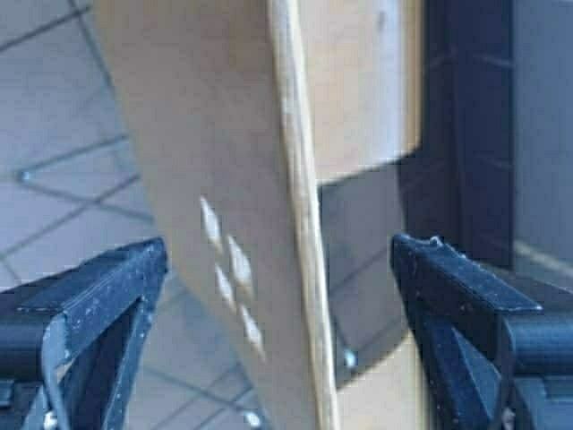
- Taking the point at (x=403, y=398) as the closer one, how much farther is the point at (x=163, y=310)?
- 16 cm
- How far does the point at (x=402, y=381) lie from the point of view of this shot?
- 94 cm
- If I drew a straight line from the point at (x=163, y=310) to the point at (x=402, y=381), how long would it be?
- 46 cm
